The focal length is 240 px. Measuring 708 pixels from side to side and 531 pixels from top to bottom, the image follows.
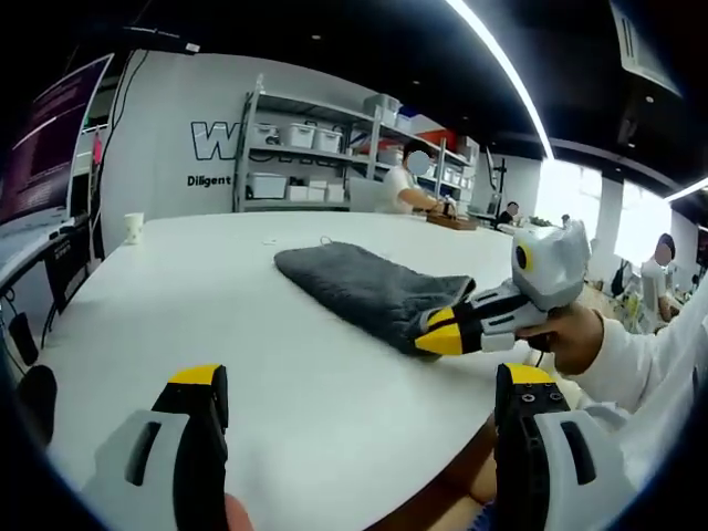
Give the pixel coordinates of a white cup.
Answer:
[134, 227]

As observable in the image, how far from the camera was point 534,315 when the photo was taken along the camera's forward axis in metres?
0.17

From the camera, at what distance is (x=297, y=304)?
309 mm

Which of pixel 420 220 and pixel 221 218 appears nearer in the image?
pixel 221 218

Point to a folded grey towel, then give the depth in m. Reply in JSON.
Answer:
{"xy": [354, 282], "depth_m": 0.330}

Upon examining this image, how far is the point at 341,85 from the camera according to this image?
2678mm

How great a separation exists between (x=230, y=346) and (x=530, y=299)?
30.2 cm

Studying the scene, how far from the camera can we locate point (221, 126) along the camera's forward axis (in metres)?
1.96

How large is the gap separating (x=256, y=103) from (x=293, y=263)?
6.911 feet

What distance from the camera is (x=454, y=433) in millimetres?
139

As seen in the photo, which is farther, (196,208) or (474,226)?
(196,208)

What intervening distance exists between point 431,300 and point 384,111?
10.384ft

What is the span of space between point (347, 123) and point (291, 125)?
3.934ft

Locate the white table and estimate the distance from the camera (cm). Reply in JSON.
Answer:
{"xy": [221, 320], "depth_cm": 24.3}

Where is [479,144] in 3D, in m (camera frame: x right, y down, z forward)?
(3.232, -3.263, 5.068)

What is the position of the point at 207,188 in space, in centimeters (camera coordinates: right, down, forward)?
(-169.4, -86.7, 212.3)

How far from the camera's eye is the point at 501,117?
3.28 meters

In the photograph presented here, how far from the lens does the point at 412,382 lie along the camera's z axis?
0.644 ft

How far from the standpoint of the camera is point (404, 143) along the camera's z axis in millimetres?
3473

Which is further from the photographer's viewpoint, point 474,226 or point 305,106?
point 305,106
